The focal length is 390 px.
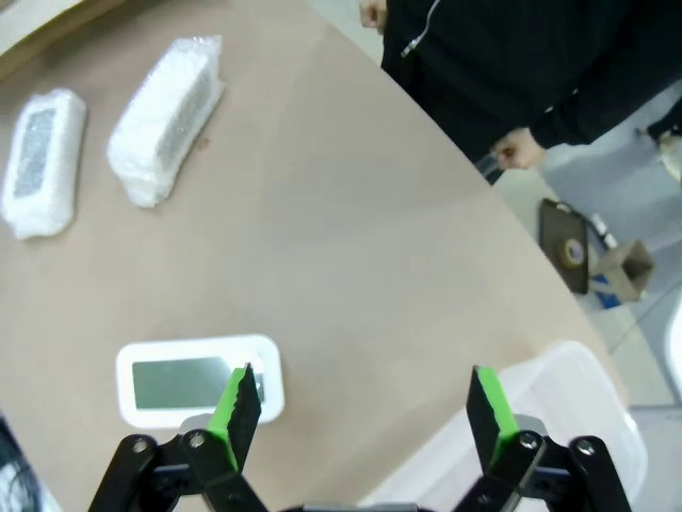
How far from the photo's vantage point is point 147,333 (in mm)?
322

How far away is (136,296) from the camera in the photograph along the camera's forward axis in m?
0.329

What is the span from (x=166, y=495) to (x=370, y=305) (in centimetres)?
29.1

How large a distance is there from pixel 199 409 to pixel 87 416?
133 millimetres

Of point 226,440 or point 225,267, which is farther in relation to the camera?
point 225,267

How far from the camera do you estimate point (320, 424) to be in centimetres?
32.9

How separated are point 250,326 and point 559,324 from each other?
341 millimetres

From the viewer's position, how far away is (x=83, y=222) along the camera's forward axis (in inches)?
13.24

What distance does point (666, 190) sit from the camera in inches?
72.63

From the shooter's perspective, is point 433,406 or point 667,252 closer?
point 433,406

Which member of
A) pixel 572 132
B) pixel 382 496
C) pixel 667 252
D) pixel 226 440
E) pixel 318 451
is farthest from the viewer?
pixel 667 252

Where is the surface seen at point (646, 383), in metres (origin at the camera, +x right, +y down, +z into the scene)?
(1.501, 0.587, 1.414)

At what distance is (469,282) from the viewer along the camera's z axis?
1.277ft

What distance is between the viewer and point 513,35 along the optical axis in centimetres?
39.7

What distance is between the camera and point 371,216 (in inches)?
15.35

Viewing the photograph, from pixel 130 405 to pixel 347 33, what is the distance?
1.860m

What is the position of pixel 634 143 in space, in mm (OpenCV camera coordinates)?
(1887, -778, 1892)

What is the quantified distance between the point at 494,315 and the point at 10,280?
0.526 metres

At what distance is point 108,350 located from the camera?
311 mm

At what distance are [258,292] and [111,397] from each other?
0.576 feet

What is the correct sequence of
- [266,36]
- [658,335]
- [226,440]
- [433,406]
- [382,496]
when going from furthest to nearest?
[658,335] > [266,36] > [433,406] > [382,496] > [226,440]

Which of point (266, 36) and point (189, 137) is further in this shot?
point (266, 36)

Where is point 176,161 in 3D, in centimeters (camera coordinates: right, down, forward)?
(-16.3, -10.1, 34.9)
